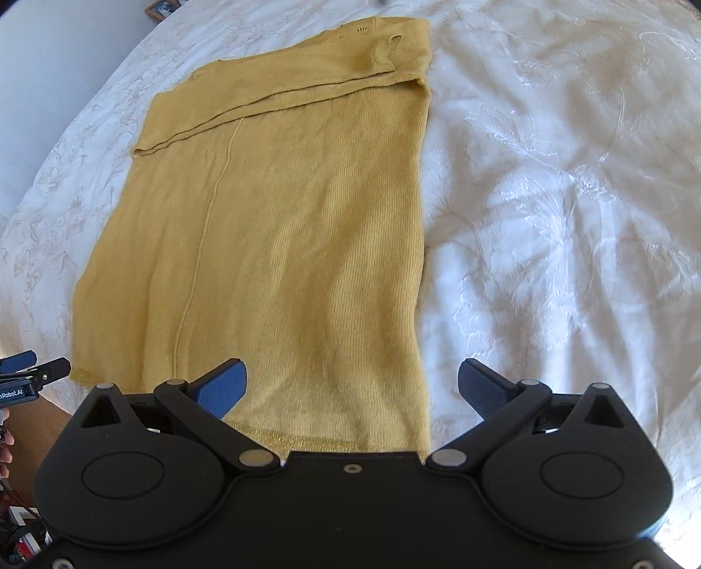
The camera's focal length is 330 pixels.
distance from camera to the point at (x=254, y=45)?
Maybe 39.8 centimetres.
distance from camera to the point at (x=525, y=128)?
Maybe 21.3 centimetres.
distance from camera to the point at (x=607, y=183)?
Maybe 17.1 centimetres.
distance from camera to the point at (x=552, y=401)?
Maybe 7.8 centimetres.
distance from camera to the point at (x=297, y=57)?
Maybe 33.4 centimetres.
